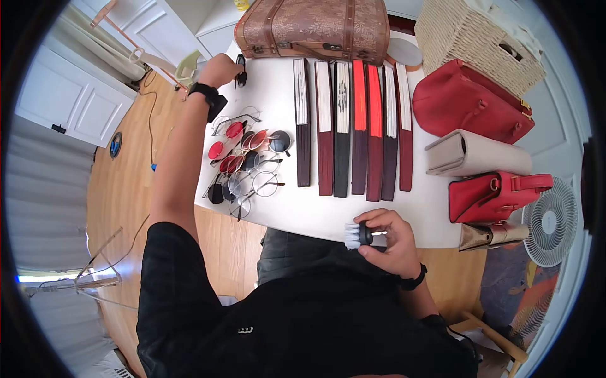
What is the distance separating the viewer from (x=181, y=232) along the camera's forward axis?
252 millimetres

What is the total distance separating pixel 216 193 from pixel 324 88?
0.343 meters

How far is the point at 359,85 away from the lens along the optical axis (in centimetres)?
38.2

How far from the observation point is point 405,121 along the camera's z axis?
36.2cm

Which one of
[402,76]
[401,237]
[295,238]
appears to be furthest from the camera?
[295,238]

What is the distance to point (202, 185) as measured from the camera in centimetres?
43.4

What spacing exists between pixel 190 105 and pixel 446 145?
0.466 meters

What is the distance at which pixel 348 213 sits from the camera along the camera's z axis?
0.372 metres

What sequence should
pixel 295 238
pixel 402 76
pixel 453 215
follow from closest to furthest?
pixel 453 215
pixel 402 76
pixel 295 238

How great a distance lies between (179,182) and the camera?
0.918ft

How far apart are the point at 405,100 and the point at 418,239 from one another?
0.311 meters

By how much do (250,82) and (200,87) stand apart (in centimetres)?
18.5

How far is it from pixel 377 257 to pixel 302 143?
26.3cm

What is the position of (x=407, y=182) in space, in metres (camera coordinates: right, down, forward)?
(0.217, -0.009, 0.354)

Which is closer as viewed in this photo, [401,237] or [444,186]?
[401,237]

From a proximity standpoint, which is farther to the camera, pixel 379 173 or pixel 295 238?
pixel 295 238

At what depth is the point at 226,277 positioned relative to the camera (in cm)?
109.2

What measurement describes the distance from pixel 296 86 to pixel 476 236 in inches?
20.63

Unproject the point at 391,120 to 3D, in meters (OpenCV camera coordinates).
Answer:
(0.196, -0.144, 0.367)

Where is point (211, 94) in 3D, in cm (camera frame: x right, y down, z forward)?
(-17.7, -18.4, 32.4)

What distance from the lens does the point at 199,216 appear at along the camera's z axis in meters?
1.145

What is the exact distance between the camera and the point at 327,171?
1.252 feet
